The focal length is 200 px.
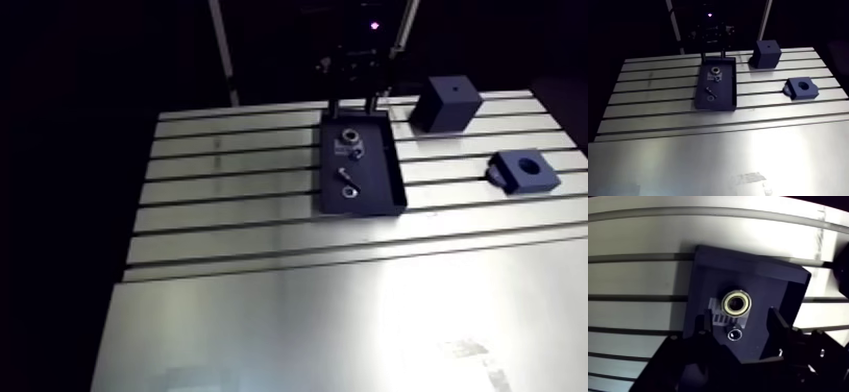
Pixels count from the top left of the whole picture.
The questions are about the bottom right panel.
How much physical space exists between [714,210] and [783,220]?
0.079m

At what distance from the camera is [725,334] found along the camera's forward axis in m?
0.249

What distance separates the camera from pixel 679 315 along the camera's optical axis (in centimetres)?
24.0

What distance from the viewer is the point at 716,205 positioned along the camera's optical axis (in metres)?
0.191

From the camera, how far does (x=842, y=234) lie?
215 mm

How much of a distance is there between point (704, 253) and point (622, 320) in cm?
14.2

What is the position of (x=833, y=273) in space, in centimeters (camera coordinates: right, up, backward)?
(15.5, 2.7, -23.7)

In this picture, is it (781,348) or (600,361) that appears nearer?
(781,348)

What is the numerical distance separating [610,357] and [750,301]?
223 mm

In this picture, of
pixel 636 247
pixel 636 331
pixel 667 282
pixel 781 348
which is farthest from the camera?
pixel 636 331

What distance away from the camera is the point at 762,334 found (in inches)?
10.13

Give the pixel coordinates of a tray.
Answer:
[773,279]

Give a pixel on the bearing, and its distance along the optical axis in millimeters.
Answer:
(737, 303), 229 millimeters

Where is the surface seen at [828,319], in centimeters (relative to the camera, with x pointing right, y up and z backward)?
(16.8, -3.8, -26.8)

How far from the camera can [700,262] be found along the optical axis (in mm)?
184

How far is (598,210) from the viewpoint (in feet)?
0.578

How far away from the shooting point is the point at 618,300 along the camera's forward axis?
0.225 metres

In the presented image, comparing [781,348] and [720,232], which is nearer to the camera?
[781,348]

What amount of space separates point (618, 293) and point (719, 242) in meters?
0.132
